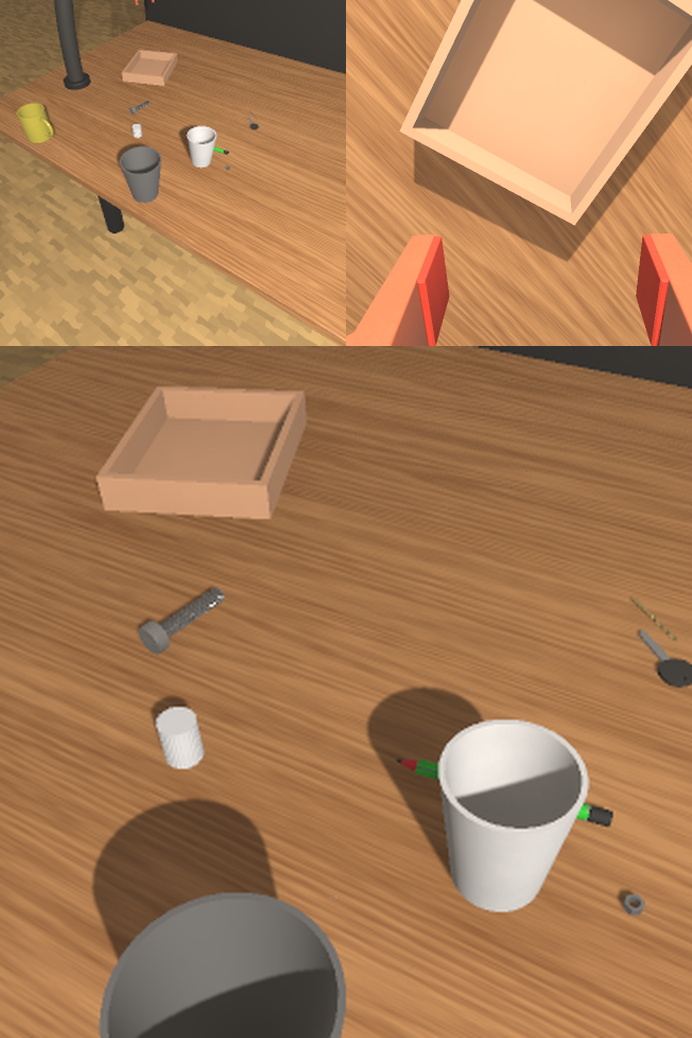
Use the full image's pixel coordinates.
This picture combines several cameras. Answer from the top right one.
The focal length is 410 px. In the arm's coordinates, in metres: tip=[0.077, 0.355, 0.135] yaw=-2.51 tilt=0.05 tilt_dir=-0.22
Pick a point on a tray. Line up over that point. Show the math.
Tray: at (554, 61)
Going straight down, the gripper lands at: (550, 79)
Offset right in the picture ≈ 0.003 m
Offset up in the picture ≈ 0.013 m
Picture right, in the arm's axes = (cos(yaw), sin(yaw)) = (cos(-2.51), sin(-2.51)) = (-0.807, -0.590)
Picture up, in the arm's axes = (-sin(yaw), cos(yaw)) = (0.590, -0.807)
Move = offset right × picture right + offset up × picture up = 0.003 × (-0.807, -0.590) + 0.013 × (0.590, -0.807) = (0.005, -0.012) m
Target = tip + move = (0.077, 0.355) + (0.005, -0.012) = (0.082, 0.343) m
Distance to move = √(0.005² + (-0.012)²) = 0.013 m
Already lined up (within 0.02 m)? 0.013 < 0.02, so yes
